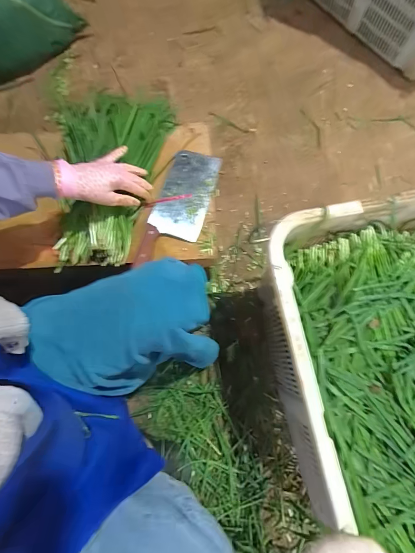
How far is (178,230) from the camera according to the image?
1.867 feet

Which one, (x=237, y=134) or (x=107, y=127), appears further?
(x=237, y=134)

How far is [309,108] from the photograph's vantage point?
983mm

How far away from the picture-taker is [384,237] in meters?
0.56

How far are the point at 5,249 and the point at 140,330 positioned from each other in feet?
1.20

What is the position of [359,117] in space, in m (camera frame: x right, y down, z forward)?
(0.507, -0.531, 0.996)

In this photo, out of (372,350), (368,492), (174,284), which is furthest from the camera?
(372,350)

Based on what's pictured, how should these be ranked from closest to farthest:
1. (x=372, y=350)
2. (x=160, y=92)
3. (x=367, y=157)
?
(x=372, y=350) → (x=367, y=157) → (x=160, y=92)

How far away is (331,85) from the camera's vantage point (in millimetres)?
1006

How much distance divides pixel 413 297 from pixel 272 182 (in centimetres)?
54.1

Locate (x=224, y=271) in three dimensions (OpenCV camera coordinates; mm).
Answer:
(50, -16, 862)

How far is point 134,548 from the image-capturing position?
371mm

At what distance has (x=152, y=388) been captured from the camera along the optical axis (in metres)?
0.78

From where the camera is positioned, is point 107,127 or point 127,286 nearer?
point 127,286

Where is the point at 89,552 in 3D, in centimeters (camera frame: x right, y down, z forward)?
(-14.9, 34.8, 37.5)

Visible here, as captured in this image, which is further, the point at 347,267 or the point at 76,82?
the point at 76,82

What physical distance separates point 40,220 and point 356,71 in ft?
3.65

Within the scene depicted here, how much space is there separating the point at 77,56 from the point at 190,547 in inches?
54.73

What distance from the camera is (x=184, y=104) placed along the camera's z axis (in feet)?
3.24

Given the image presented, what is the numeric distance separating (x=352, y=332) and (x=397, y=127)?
806 mm

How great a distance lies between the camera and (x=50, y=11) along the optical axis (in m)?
0.97

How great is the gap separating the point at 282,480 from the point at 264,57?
1248 mm

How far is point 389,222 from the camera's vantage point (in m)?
0.62
